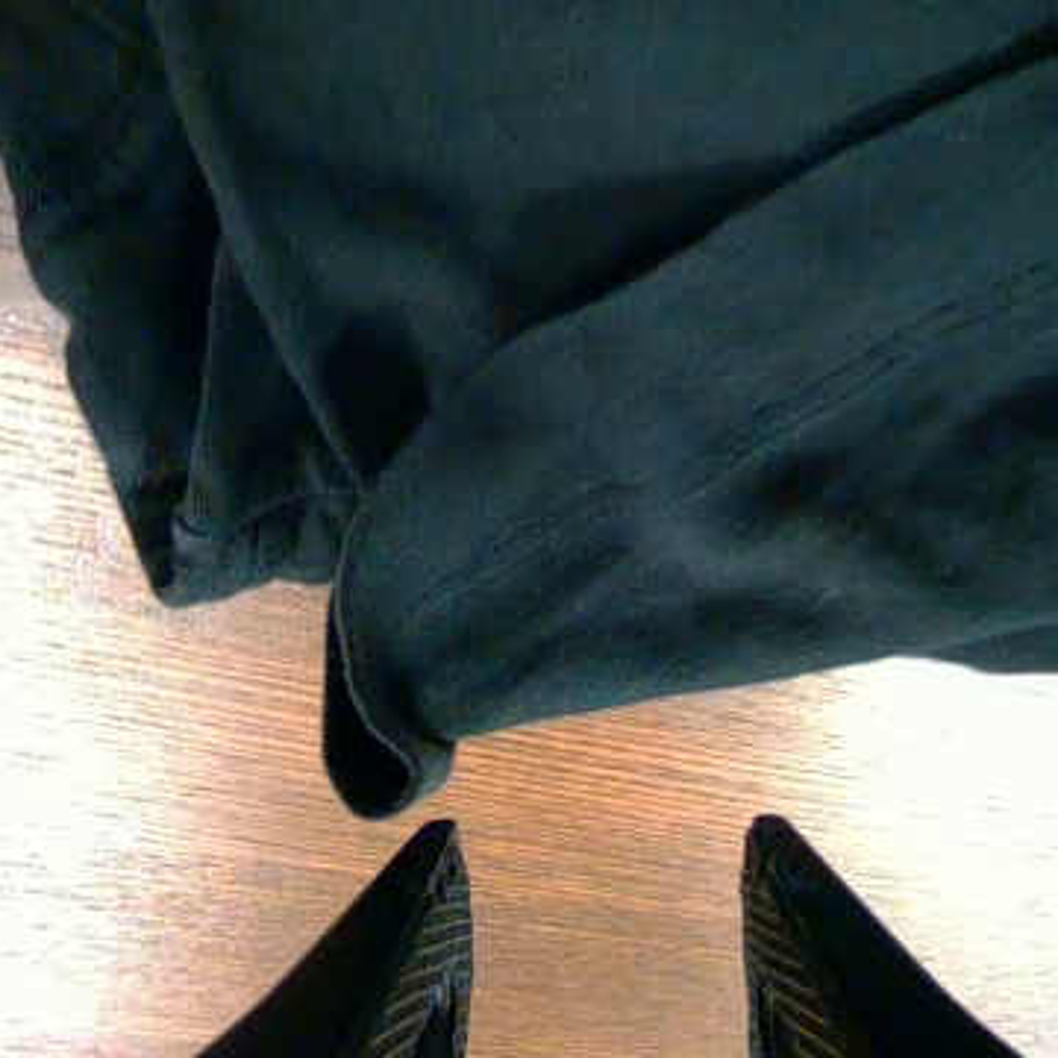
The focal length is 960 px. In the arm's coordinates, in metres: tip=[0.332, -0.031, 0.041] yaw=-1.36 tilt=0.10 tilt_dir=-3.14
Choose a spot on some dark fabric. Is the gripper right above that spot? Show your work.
Dark fabric: at (745, 339)
Going straight down, the gripper lands at: (616, 619)
Offset right in the picture ≈ 0.014 m
Offset up in the picture ≈ 0.040 m
Picture right, in the arm's axes = (cos(yaw), sin(yaw)) = (cos(-1.36), sin(-1.36)) = (0.209, -0.978)
Picture up, in the arm's axes = (-sin(yaw), cos(yaw)) = (0.978, 0.209)
Move = offset right * picture right + offset up * picture up = 0.014 * (0.209, -0.978) + 0.040 * (0.978, 0.209) = (0.042, -0.005) m
Goal = tip + move = (0.332, -0.031) + (0.042, -0.005) = (0.374, -0.036) m
Distance to move = sqrt(0.042^2 + (-0.005)^2) = 0.042 m
Lined up (within 0.02 m)? 0.042 >= 0.02, so no
